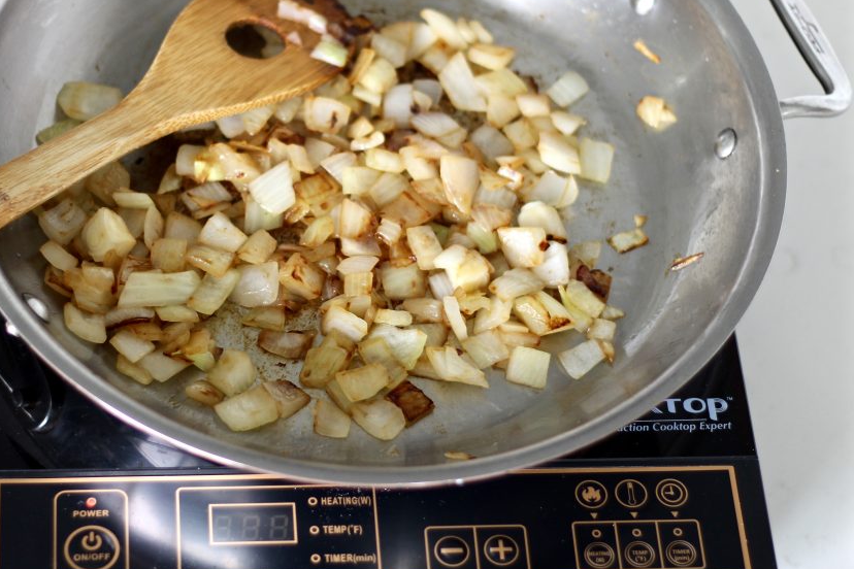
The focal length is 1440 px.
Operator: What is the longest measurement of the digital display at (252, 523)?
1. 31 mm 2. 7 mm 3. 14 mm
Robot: 1. 31 mm
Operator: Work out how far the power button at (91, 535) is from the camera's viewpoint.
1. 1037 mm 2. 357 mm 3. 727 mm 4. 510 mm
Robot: 4. 510 mm
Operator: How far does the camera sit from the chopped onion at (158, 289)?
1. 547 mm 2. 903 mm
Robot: 1. 547 mm
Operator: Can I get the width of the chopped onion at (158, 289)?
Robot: 13 mm.
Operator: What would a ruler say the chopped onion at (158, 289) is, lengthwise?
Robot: 31 mm.
